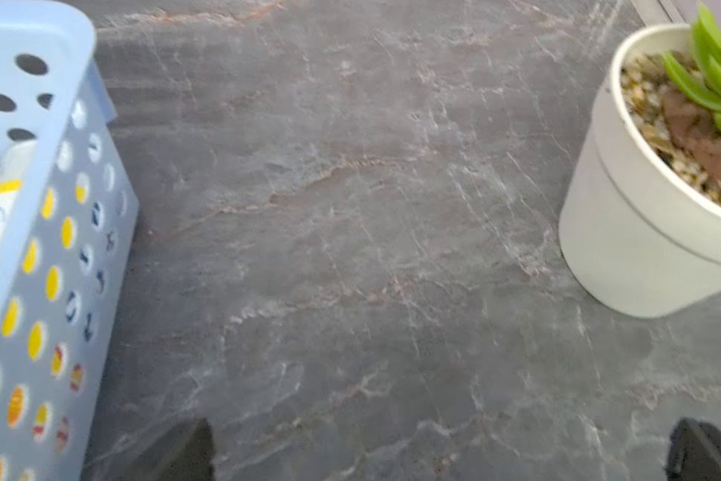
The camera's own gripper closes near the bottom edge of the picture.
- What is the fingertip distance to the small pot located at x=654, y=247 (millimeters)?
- Around 110 millimeters to the small pot located at x=654, y=247.
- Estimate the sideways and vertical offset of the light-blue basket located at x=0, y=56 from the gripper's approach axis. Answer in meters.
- In the gripper's frame, pointing the fingers straight at the light-blue basket located at x=0, y=56 calls for a shift of 0.135 meters left and 0.050 meters up.
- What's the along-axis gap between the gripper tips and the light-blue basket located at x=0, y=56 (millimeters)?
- The light-blue basket located at x=0, y=56 is 88 millimeters ahead.
